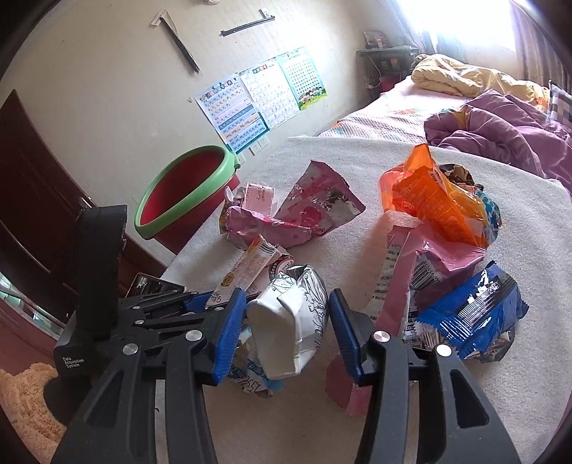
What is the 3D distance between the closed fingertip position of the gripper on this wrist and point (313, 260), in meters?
0.095

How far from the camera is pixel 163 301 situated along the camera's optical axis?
13.5 cm

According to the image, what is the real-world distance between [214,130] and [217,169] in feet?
4.347

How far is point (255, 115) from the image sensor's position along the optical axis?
1.523m

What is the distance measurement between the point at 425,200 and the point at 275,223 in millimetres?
141

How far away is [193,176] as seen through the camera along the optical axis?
1.578 ft

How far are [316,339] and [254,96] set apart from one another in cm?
180.0

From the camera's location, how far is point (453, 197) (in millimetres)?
131

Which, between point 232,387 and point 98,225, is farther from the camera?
point 232,387

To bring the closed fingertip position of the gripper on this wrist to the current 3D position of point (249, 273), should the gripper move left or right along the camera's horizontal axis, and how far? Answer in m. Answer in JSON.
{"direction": "left", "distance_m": 0.034}

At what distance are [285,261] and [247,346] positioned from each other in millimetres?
84

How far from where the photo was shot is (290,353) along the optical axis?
9.7 cm

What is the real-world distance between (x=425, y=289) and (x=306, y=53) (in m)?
2.208

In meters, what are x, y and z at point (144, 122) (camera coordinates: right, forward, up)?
(-0.922, 1.056, 0.775)

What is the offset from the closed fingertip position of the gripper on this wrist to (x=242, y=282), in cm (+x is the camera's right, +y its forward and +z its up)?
(-4.1, 6.3, 0.0)

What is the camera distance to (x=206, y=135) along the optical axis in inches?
54.19

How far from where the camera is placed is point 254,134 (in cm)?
159.6

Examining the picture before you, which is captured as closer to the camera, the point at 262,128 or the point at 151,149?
the point at 151,149

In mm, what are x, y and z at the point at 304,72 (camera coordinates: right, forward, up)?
(163, 1553, 1532)

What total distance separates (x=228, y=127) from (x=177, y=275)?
149.5 centimetres

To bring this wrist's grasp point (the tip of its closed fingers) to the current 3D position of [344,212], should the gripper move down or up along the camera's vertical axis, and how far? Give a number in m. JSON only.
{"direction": "up", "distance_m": 0.064}

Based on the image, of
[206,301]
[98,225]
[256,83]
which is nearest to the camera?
[98,225]

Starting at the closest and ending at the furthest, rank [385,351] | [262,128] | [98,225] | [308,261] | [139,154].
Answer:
[385,351], [98,225], [308,261], [139,154], [262,128]

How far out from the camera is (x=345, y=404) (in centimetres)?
11.4

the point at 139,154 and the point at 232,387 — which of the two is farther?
the point at 139,154

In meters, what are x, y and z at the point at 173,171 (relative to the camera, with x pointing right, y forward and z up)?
(-0.271, 0.459, 0.169)

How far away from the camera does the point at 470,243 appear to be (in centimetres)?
12.0
